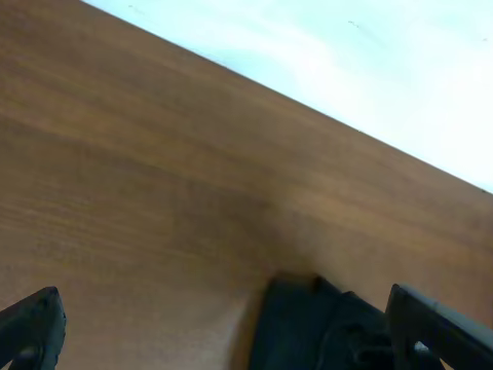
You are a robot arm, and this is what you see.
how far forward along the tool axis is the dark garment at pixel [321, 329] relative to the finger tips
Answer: Roughly 8.8 inches ahead of the tips.
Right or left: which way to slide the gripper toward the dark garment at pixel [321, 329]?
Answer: I'd say right.
